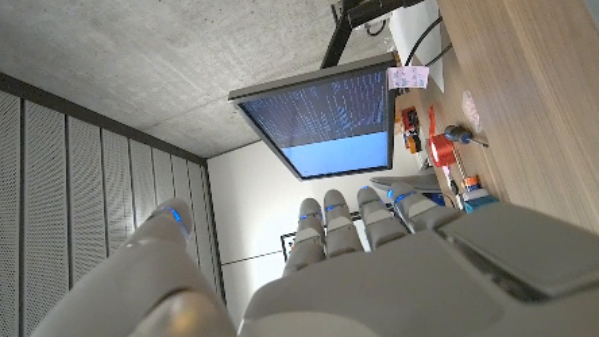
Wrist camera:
Operator: which is deeper the surface at (154, 171) or the surface at (414, 166)
Robot: The surface at (414, 166)
Operator: How far does the camera sit from the surface at (301, 124)? No need to be exact.
Robot: 0.84 metres
Operator: Give the depth of the surface at (37, 302) relative to the camera. No need to be exact.
Robot: 1.18 metres
Operator: Which is further into the scene, the surface at (278, 189) or the surface at (591, 100)?
Robot: The surface at (278, 189)
Operator: Guess how far the surface at (574, 33) is from the lens. No need to be exact.
Robot: 0.26 metres
